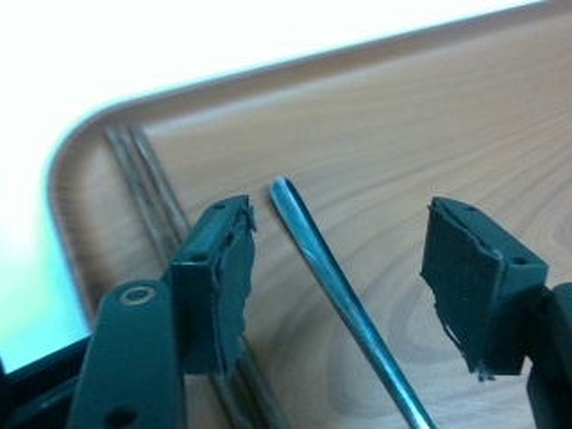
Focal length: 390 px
How far is the point at x=152, y=319 from where the picture was taken? I need it in millimetres. Return JSON. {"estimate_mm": 64}
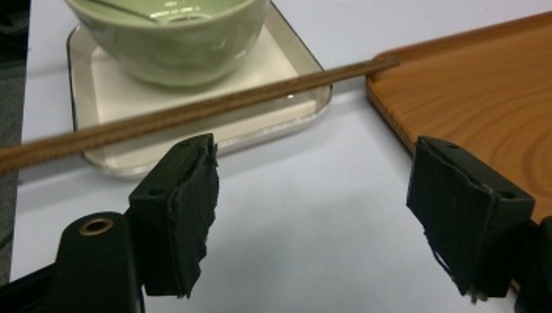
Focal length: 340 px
How far is the point at x=441, y=163 from where the picture was taken? I need it in millimetres. Return JSON. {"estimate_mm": 82}
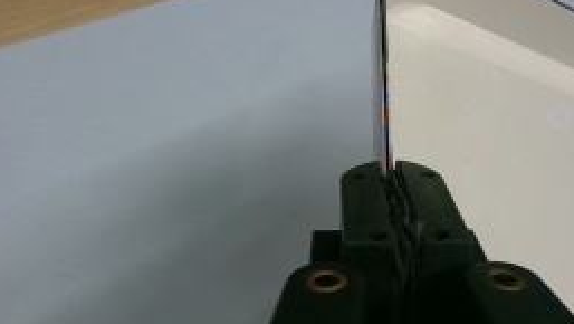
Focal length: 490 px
How far is the point at x=329, y=291 from where the picture was taken? I need it in millimetres. Return JSON. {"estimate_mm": 69}
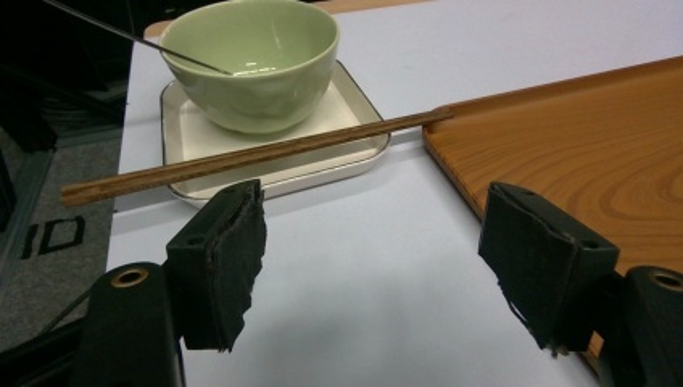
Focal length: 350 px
How far is the point at x=500, y=149 from where the picture was taken? I need it in millimetres. Return JSON. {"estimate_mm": 249}
